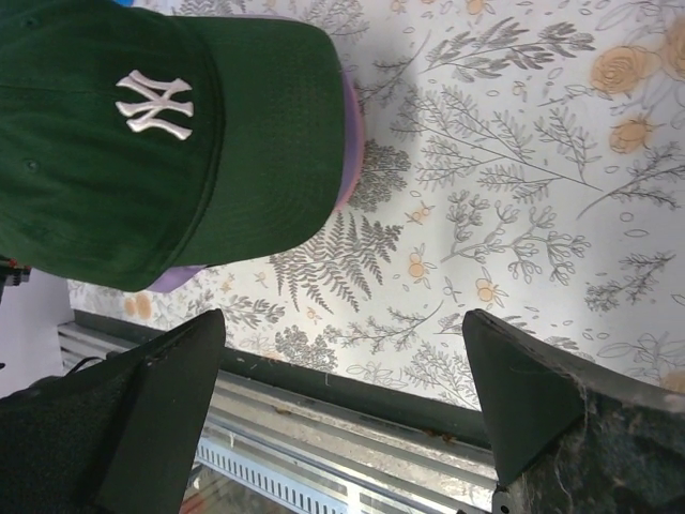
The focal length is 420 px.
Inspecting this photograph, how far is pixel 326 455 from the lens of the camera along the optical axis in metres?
0.430

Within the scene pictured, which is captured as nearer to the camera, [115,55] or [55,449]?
[55,449]

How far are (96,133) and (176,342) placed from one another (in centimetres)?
14.7

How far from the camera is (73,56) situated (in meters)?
0.198

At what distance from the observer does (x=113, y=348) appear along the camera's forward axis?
26.25 inches

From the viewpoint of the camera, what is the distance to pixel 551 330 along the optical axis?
0.944 feet

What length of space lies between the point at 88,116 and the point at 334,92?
12.6cm

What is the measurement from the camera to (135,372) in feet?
0.300

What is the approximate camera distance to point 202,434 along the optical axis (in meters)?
0.548

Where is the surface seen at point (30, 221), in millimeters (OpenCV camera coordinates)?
(-161, -21, 211)

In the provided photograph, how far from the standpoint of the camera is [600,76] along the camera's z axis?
9.91 inches

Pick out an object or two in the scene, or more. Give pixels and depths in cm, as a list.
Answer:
- white emblem (155,104): 21.3 cm
- lavender hat (177,281): 29.4 cm
- dark green hat (140,140): 21.3 cm

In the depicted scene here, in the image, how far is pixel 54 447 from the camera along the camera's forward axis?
6.4 cm

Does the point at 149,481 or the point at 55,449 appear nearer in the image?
the point at 55,449

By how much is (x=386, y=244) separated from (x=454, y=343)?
3.81 inches

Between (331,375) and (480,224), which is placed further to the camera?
(331,375)

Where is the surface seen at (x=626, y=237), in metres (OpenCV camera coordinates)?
(0.173, -0.015, 0.255)

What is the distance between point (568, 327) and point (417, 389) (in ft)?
0.438
